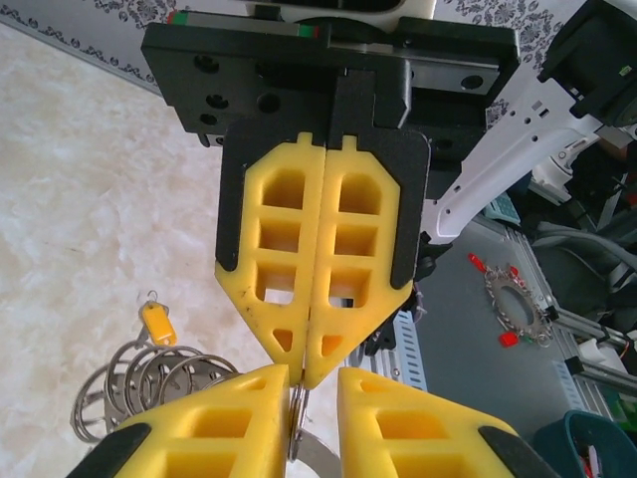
1. Can you tell if the point at x=91, y=298 is closer to the camera than the point at x=349, y=179? Return JSON.
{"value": false}
2. How much distance separates the camera from the point at x=69, y=27 in cm? Return JSON.
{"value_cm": 60.7}
3. Estimate depth: the point at x=630, y=224. Give it in cm. Return JSON.
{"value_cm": 309.7}
4. What is the true 3D distance from the point at x=55, y=289 to the point at x=69, y=27 in cm? Return JSON.
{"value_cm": 47.6}
5. Is the point at x=271, y=202 in excess of 6 centimeters from the lens? Return JSON.
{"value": true}
6. Which of the point at x=55, y=289 and the point at x=190, y=196 is the camera farther from? Return JSON.
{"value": "point at x=190, y=196"}
